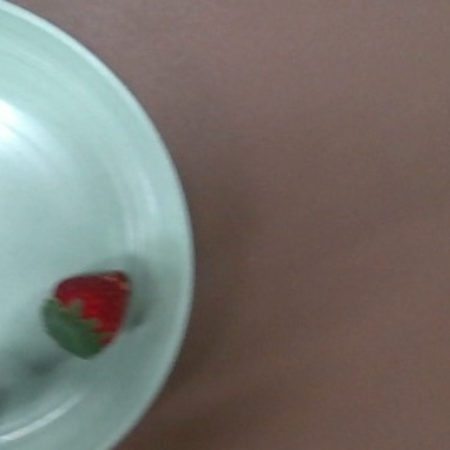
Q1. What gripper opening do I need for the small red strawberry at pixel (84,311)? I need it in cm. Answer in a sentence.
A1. A gripper closing on the small red strawberry at pixel (84,311) needs an opening of about 4cm.

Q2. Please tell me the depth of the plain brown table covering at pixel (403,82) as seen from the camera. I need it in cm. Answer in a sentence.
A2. The plain brown table covering at pixel (403,82) appears at a camera distance of 27cm.

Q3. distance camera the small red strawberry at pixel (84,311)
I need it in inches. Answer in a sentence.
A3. The small red strawberry at pixel (84,311) lies at roughly 9in from the camera.

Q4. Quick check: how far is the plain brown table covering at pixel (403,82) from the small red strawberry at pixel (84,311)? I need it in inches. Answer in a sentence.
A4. The actual distance between the plain brown table covering at pixel (403,82) and the small red strawberry at pixel (84,311) is close to 6in.

